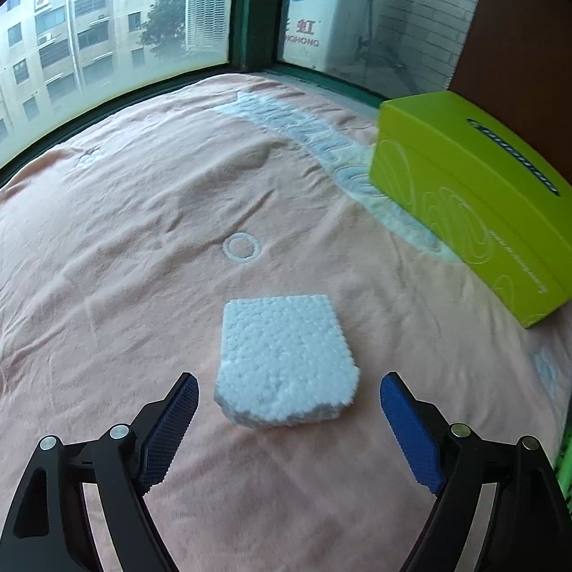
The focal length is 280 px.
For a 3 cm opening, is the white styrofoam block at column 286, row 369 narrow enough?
No.

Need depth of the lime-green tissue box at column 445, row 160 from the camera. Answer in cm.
About 15.5 cm.

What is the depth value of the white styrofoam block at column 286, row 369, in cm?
About 11.8 cm.

